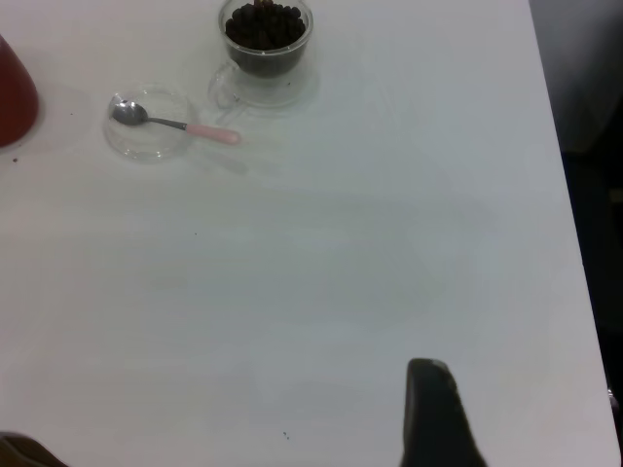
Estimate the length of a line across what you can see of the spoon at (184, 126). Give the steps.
Physical size ≈ 12.6 cm
Edge pixels: (114, 109), (239, 141)
Size in the image = √((239 − 114)² + (141 − 109)²) = 129 px
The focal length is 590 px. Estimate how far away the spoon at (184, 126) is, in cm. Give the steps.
Distance from the camera = focal length × physical size / size in the image = 590 × 12.6 / 129 = 57.6 cm
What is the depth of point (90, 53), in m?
0.616
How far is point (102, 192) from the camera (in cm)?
53.6
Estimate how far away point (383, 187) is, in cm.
55.0
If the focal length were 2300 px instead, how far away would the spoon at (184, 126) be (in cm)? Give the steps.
Distance from the camera = focal length × physical size / size in the image = 2300 × 12.6 / 129 = 224.7 cm
